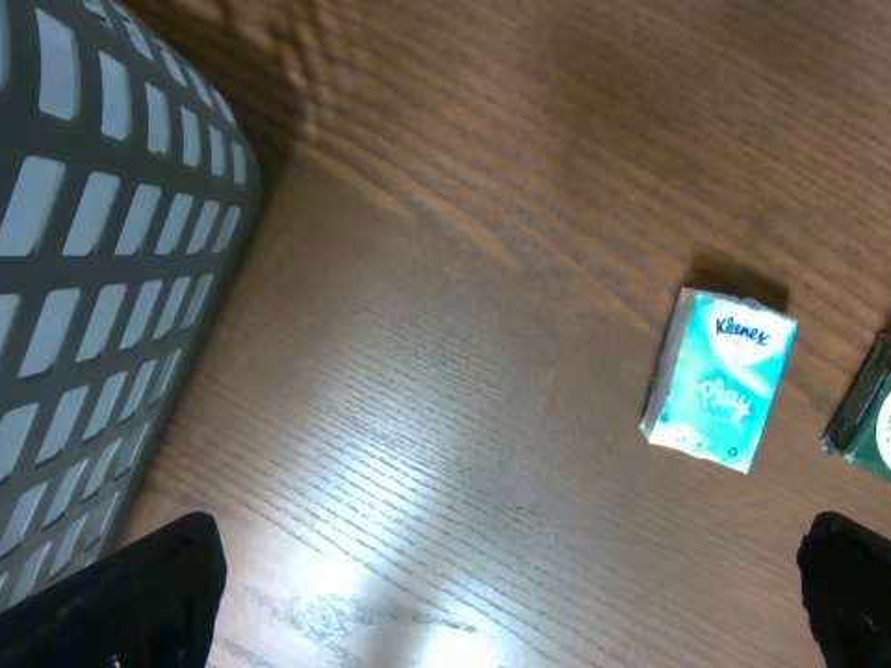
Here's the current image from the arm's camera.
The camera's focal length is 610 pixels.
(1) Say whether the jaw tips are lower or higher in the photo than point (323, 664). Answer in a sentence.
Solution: In the photo, the jaw tips appear higher than point (323, 664).
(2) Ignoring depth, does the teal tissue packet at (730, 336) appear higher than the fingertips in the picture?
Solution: Yes.
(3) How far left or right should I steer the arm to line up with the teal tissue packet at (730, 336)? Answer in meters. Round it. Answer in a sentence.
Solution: To line the gripper up with the teal tissue packet at (730, 336), it needs to move 0.10 m to the right.
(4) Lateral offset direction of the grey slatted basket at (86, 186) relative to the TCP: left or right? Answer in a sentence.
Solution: Aligning the TCP with the grey slatted basket at (86, 186) requires a shift to the left.
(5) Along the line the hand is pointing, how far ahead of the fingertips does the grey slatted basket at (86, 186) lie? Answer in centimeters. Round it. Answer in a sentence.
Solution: In the pointing direction, the distance still to close between the jaws and the grey slatted basket at (86, 186) is 8 cm.
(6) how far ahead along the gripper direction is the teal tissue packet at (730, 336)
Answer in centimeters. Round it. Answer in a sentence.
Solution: Projected onto the approach axis, the distance from the fingertips to the teal tissue packet at (730, 336) comes to 17 cm.
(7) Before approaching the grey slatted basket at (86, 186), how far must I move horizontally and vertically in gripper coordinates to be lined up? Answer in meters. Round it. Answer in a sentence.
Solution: The in-plane displacement from the gripper axis to the grey slatted basket at (86, 186) amounts to 0.11 m to the left and 0.04 m up.
